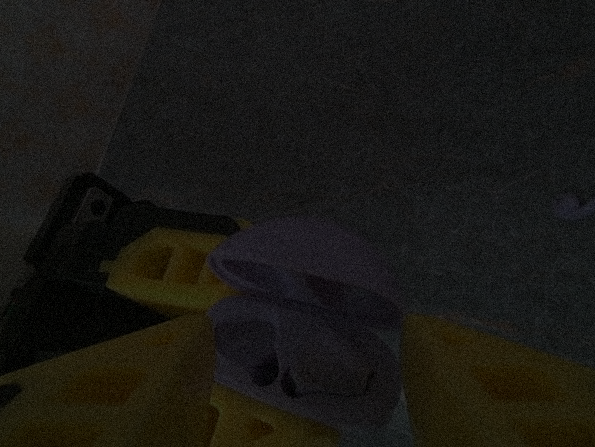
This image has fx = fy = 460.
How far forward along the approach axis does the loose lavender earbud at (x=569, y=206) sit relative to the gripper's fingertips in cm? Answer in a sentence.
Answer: The forward offset of the loose lavender earbud at (x=569, y=206) from the gripper's fingertips along the gripper's pointing direction is 15.6 cm.
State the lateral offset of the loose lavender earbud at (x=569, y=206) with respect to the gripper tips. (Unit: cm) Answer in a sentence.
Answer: The sideways correction needed to align the end effector with the loose lavender earbud at (x=569, y=206) is 15.3 cm to the right.
